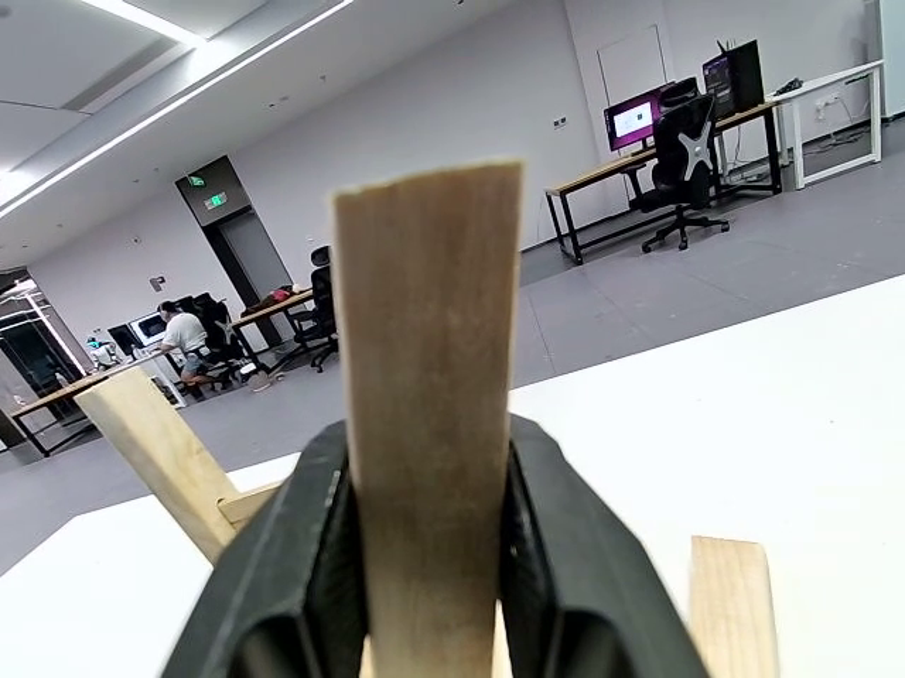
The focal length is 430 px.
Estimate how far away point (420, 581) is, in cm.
7.2
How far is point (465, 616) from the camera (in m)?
0.075
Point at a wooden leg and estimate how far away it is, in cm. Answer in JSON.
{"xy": [426, 276], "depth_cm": 5.8}
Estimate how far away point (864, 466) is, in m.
0.254
